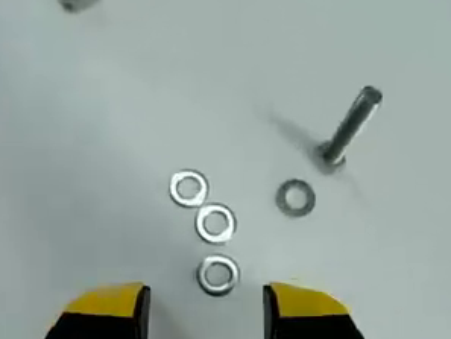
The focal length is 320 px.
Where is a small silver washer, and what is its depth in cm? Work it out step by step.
Location: (216, 260)
Edge pixels: (196, 275), (239, 275)
Size in pixels = 239 - 196 = 43 px
Physical size ≈ 1.9 cm
Distance = focal length · physical size / size in pixels = 320 · 1.9 / 43 = 14.1 cm
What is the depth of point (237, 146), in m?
0.16
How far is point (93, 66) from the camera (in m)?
0.20
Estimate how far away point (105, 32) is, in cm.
20.8
